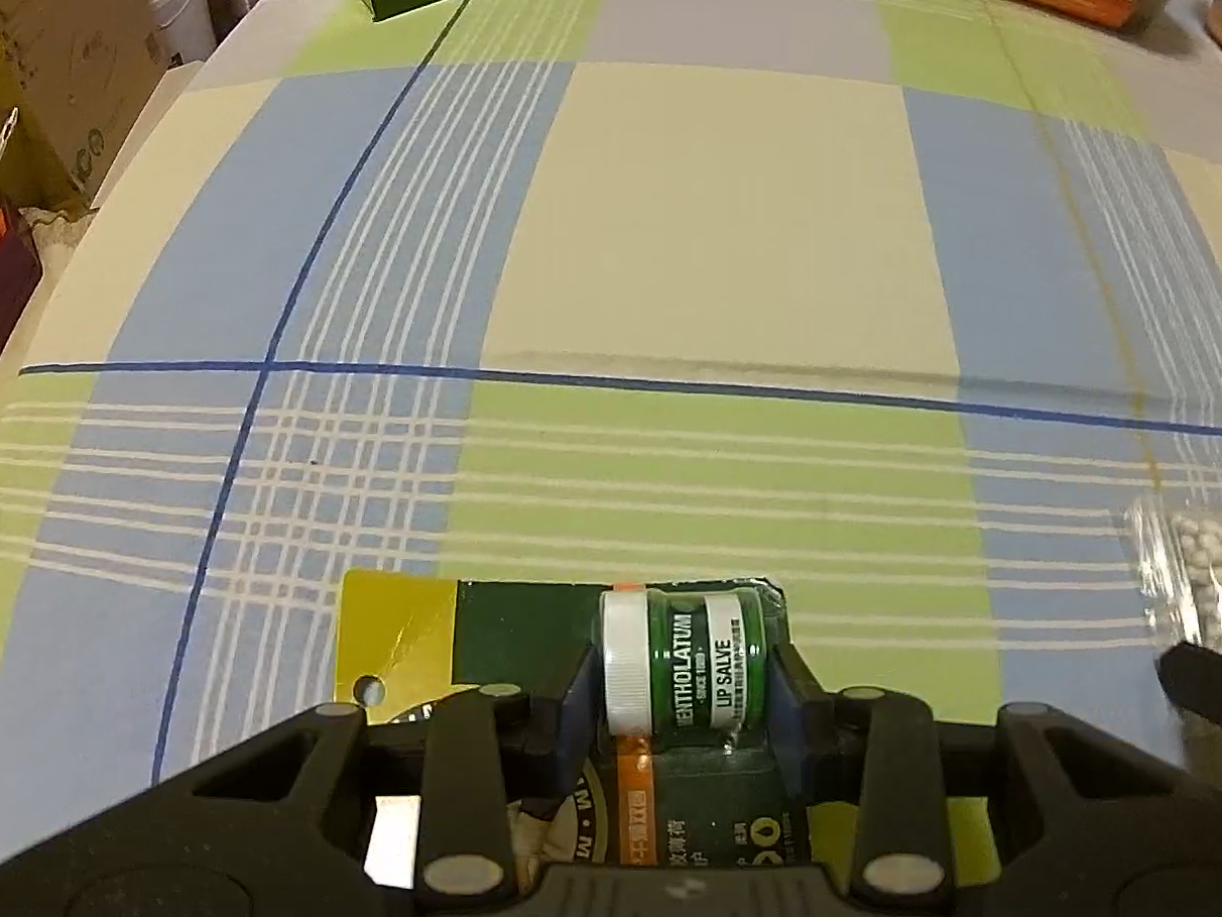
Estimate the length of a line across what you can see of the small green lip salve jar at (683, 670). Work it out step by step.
Actual span ≈ 3.0 cm
Edge pixels: (683, 591), (683, 743)
Apparent span = 743 - 591 = 152 px
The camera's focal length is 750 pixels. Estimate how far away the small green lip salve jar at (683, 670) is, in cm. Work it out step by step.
Distance = focal length * actual span / apparent span = 750 * 3.0 / 152 = 14.8 cm
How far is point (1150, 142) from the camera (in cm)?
30.3
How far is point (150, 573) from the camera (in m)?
0.177
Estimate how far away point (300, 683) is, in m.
0.168
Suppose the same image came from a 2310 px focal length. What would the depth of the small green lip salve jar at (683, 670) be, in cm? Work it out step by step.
Distance = focal length * actual span / apparent span = 2310 * 3.0 / 152 = 45.6 cm
